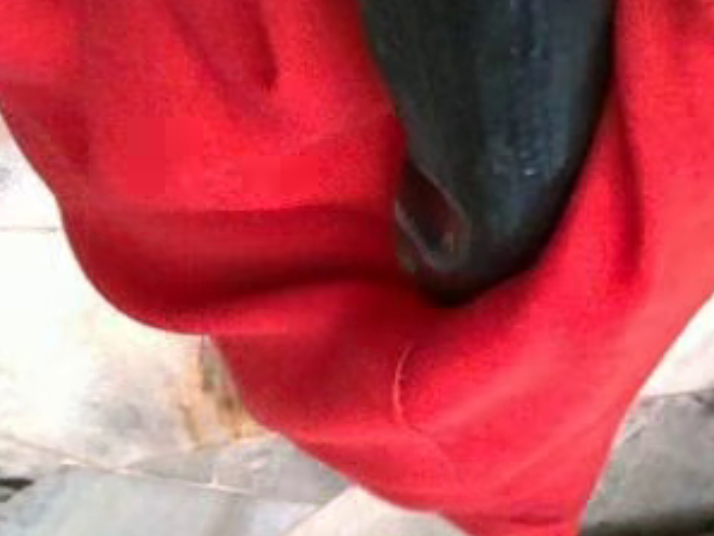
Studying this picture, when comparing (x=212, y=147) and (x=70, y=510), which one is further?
(x=70, y=510)

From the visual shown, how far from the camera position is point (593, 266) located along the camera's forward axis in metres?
0.068

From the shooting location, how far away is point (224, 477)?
3.487 ft

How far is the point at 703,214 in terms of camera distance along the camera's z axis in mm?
65

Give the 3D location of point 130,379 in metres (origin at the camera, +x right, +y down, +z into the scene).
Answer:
(-0.213, 0.109, 0.951)

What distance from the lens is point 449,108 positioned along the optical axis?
6.3cm

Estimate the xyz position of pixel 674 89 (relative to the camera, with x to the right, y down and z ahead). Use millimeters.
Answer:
(21, -12, 60)

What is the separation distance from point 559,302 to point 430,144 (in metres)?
0.016

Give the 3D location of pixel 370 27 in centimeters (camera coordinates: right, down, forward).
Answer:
(0.1, -1.6, 6.5)

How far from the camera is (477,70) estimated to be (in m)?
0.061

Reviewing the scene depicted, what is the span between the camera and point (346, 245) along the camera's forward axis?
0.330 feet

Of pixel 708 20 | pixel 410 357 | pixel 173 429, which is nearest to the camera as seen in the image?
pixel 708 20

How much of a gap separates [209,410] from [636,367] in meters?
0.952

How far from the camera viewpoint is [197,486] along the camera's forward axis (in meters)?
1.056

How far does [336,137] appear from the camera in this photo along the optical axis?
0.088m

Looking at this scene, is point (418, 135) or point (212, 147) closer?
point (418, 135)

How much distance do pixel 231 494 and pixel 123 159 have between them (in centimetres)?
102.1

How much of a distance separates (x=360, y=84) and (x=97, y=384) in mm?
903

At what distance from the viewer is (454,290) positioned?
0.081 metres

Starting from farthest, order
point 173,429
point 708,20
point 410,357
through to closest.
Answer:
point 173,429
point 410,357
point 708,20

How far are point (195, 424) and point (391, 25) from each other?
0.978 metres

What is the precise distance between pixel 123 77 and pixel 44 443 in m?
0.921

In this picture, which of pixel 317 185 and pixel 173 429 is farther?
pixel 173 429
